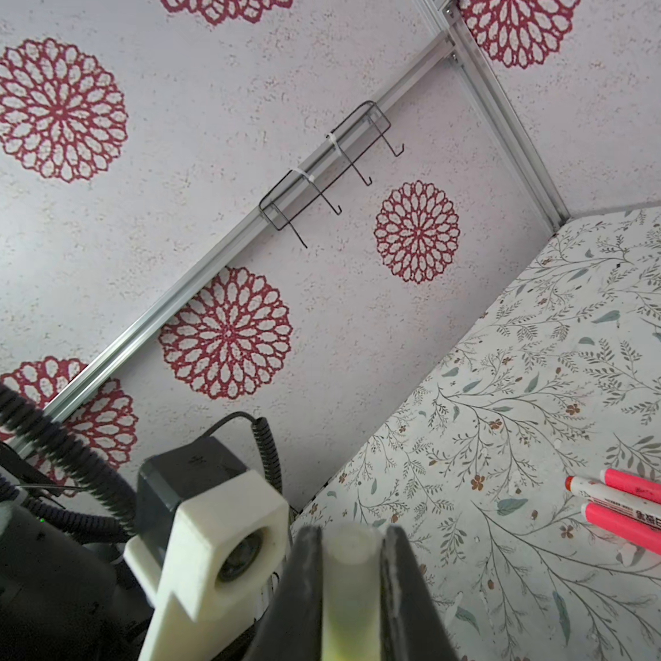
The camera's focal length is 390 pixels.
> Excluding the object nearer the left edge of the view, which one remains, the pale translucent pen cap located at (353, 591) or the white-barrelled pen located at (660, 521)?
The white-barrelled pen.
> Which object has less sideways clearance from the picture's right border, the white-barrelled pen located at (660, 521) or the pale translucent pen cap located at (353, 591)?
The white-barrelled pen.
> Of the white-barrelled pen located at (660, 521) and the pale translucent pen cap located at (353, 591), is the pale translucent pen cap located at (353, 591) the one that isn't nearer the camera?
No.
